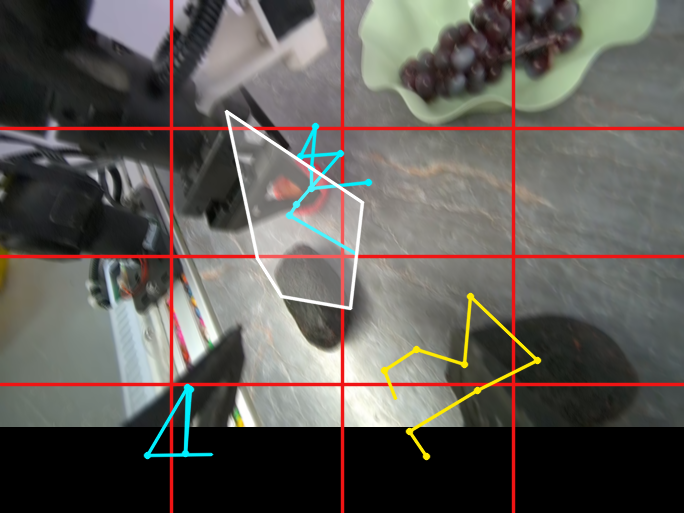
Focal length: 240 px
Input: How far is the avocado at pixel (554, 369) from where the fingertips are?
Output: 121 millimetres.
